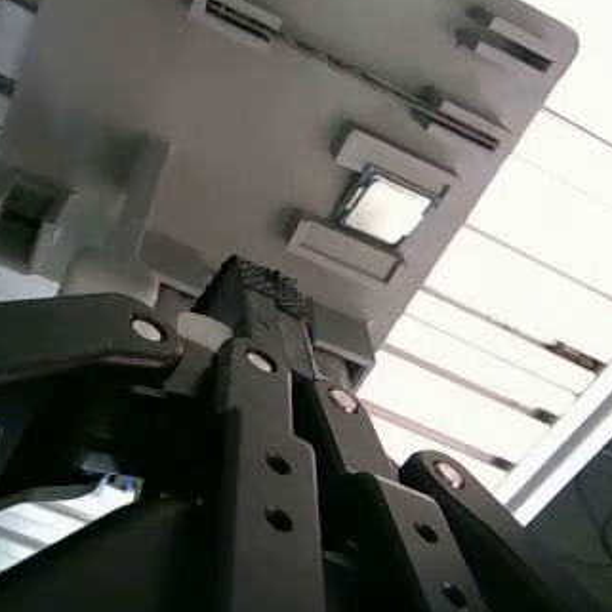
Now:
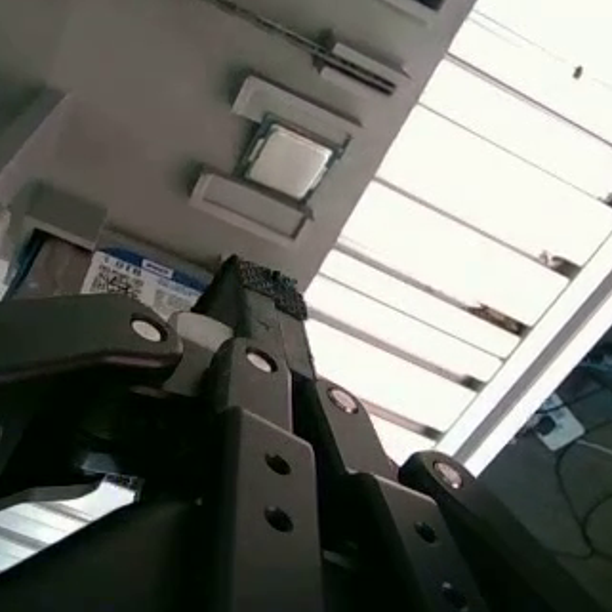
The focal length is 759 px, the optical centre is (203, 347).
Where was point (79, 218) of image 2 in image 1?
[180, 263]
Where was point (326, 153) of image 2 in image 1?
[424, 202]
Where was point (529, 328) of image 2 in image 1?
[604, 365]
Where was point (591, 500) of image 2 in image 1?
[611, 508]
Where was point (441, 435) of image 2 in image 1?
[512, 466]
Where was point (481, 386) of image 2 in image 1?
[554, 419]
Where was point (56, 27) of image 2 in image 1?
[165, 81]
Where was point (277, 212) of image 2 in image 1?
[371, 257]
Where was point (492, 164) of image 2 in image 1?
[579, 211]
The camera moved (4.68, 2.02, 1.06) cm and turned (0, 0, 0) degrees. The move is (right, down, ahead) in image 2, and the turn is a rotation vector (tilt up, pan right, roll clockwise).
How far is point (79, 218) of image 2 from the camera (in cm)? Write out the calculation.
Match in image 1: (180, 263)
Lens distortion: small
Corrected for the turn = (180, 263) rotated by (0, 0, 0) degrees = (180, 263)
Disparity in x = 180 - 79 = 101 px
Pixels from centre = 180 - 203 = -23 px
Depth = (focal length * move right - pixels from centre * move ahead) / disparity = (759 * 4.68 - (-23) * 1.06) / 101 = (3552.12 - (-24.38)) / 101 = 3576.5 / 101 = 35.4 cm
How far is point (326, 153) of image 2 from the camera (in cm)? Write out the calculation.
Match in image 1: (424, 202)
Lens distortion: small
Corrected for the turn = (424, 202) rotated by (0, 0, 0) degrees = (424, 202)
Disparity in x = 424 - 326 = 98 px
Pixels from centre = 424 - 203 = 221 px
Depth = (focal length * move right - pixels from centre * move ahead) / disparity = (759 * 4.68 - 221 * 1.06) / 98 = (3552.12 - 234.26) / 98 = 3317.86 / 98 = 33.9 cm
